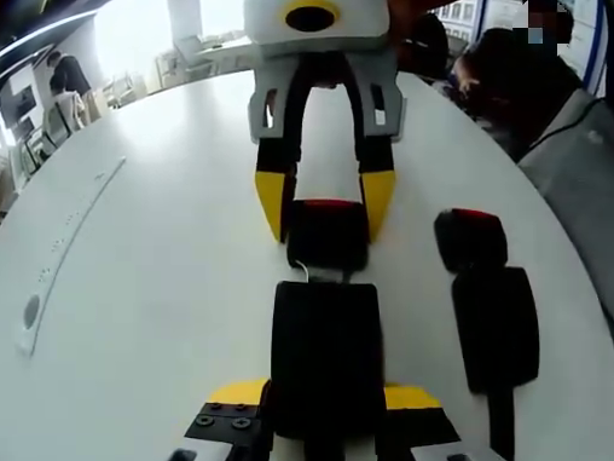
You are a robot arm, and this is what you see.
**Question:** The spot at (293, 50) — depth?
**Answer:** 13.7 centimetres

**Question:** What is the distance between the camera and the spot at (399, 305)?
**Answer:** 14.0 centimetres

**Question:** how far the spot at (399, 305) from the spot at (155, 203)
**Answer:** 22.7 centimetres

